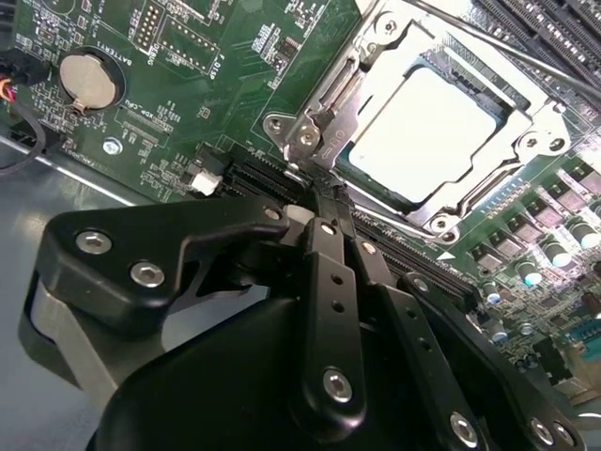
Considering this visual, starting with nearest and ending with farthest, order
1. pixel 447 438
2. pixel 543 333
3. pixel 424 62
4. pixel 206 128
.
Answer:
pixel 447 438, pixel 424 62, pixel 206 128, pixel 543 333

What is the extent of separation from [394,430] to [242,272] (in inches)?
2.25

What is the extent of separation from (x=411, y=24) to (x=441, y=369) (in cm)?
10.1

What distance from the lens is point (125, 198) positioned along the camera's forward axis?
6.49 inches

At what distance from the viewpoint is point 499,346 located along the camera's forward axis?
8.54 inches

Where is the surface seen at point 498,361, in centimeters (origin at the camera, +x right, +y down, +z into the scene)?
(5.1, 3.5, 9.4)

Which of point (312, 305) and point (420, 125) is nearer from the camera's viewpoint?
point (312, 305)

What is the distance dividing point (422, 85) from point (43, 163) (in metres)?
0.15

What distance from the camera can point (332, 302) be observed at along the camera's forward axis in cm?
8.4

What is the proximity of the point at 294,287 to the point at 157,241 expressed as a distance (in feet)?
0.12

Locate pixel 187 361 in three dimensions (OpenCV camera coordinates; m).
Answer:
(-0.019, 0.023, 0.062)

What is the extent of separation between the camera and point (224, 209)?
0.10 m

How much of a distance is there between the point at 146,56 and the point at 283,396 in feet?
0.41

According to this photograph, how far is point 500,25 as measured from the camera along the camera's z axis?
4.69 inches

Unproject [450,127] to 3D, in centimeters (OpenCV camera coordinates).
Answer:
(5.5, -3.5, 13.4)

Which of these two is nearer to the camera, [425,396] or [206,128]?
[425,396]

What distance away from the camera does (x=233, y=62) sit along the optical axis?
5.23 inches

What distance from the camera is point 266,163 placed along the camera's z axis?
0.16 meters

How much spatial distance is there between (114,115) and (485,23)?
139 millimetres

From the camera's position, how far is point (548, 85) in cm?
13.0

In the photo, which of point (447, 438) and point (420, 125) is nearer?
point (447, 438)

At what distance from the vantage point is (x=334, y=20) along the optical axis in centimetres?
12.3

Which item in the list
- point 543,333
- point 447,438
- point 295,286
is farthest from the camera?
point 543,333
